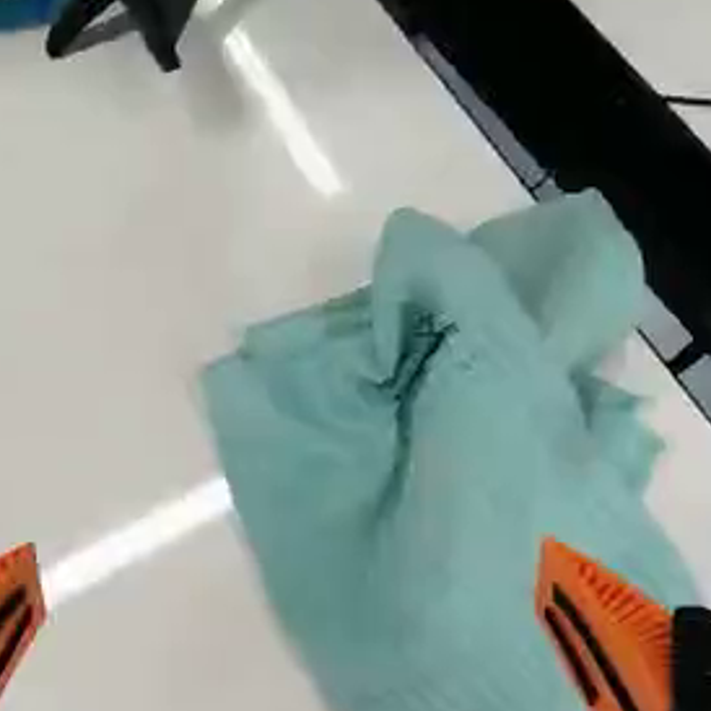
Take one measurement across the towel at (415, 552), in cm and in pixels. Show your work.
Real span: about 15.5 cm
Edges: (263, 578), (647, 514)
Span in the image = sqrt((647 - 263)^2 + (578 - 514)^2) = 389 px
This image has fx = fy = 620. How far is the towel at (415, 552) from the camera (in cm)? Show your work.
Depth = focal length * real span / span in the image = 620 * 15.5 / 389 = 24.7 cm
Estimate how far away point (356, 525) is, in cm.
25.5
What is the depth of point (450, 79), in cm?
33.7
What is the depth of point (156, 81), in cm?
33.9
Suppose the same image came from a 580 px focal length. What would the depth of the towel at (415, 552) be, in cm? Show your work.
Depth = focal length * real span / span in the image = 580 * 15.5 / 389 = 23.1 cm
